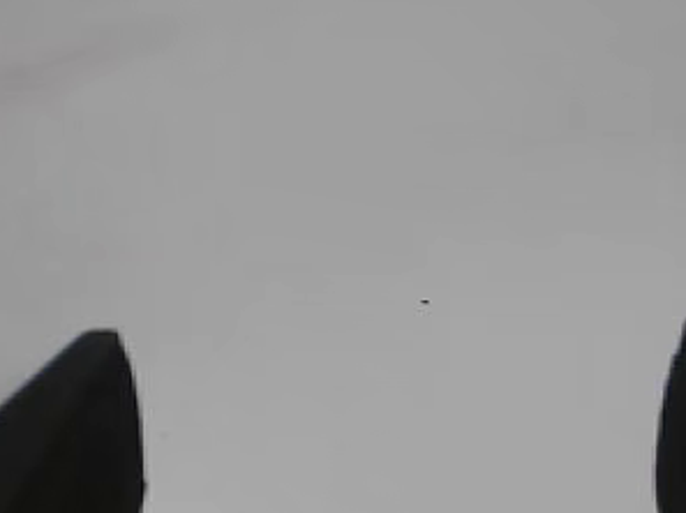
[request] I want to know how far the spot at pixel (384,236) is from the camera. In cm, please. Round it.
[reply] ~38 centimeters
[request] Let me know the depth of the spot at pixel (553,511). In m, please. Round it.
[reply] ~0.33 meters
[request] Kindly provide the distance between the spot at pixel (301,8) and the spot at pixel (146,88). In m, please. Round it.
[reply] ~0.07 meters
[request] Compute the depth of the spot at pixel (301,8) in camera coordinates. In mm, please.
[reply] ~450 millimeters
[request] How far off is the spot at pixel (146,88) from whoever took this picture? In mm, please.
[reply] ~432 millimeters
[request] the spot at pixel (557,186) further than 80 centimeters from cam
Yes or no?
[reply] no
